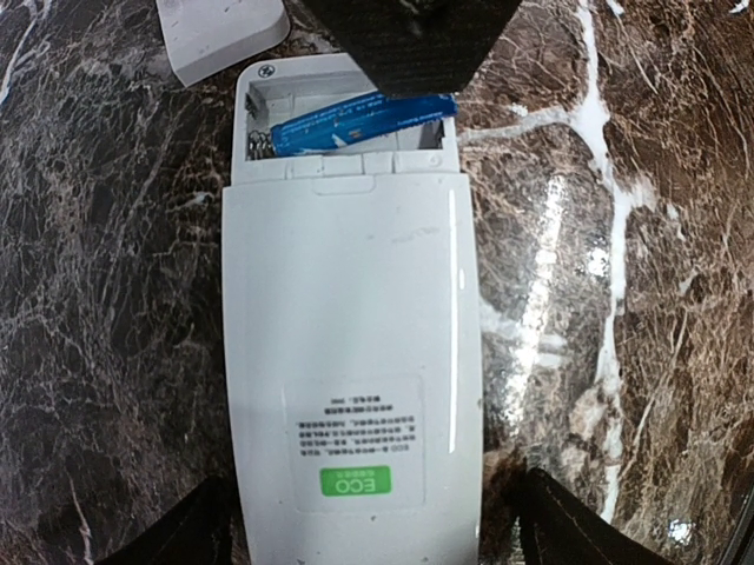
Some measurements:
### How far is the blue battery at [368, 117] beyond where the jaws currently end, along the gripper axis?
1.1in

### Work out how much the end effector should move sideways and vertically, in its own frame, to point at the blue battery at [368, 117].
left: 0.1in, then up: 3.4in

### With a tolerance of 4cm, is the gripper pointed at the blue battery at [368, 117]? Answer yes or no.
no

